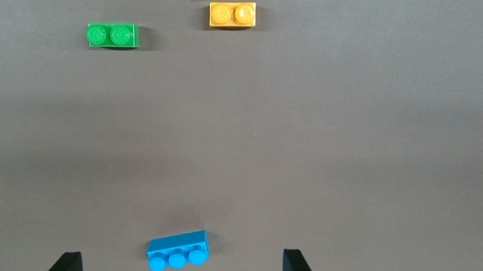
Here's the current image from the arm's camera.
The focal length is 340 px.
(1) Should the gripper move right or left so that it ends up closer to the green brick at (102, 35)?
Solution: left
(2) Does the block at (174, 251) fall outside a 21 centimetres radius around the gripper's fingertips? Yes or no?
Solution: yes
